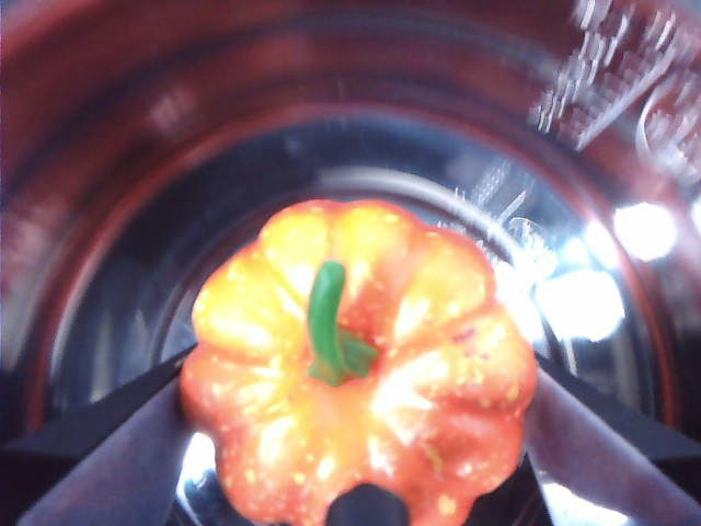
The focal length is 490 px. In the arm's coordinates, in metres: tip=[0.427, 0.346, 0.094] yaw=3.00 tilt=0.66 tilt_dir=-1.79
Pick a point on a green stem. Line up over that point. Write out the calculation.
Green stem: pixel (330, 330)
Going straight down, the gripper lands at: (358, 356)
Offset right in the picture ≈ -0.009 m
Offset up in the picture ≈ 0.000 m
Picture right, in the arm's axes = (cos(yaw), sin(yaw)) = (cos(3.00), sin(3.00)) = (-0.990, 0.141)
Picture up, in the arm's axes = (-sin(yaw), cos(yaw)) = (-0.141, -0.990)
Move = offset right × picture right + offset up × picture up = -0.009 × (-0.990, 0.141) + 0.000 × (-0.141, -0.990) = (0.009, -0.001) m
Target = tip + move = (0.427, 0.346) + (0.009, -0.001) = (0.436, 0.345) m
Length of the move = √(0.009² + (-0.001)²) = 0.009 m
Lined up before moving (within 0.02 m)? 0.009 < 0.02, so yes
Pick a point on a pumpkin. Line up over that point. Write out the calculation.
Pumpkin: pixel (356, 411)
Going straight down, the gripper lands at: (358, 356)
Offset right in the picture ≈ -0.003 m
Offset up in the picture ≈ -0.014 m
Picture right, in the arm's axes = (cos(yaw), sin(yaw)) = (cos(3.00), sin(3.00)) = (-0.990, 0.141)
Picture up, in the arm's axes = (-sin(yaw), cos(yaw)) = (-0.141, -0.990)
Move = offset right × picture right + offset up × picture up = -0.003 × (-0.990, 0.141) + (-0.014) × (-0.141, -0.990) = (0.005, 0.013) m
Target = tip + move = (0.427, 0.346) + (0.005, 0.013) = (0.432, 0.359) m
Length of the move = √(0.005² + 0.013²) = 0.014 m
Lined up before moving (within 0.02 m)? 0.014 < 0.02, so yes
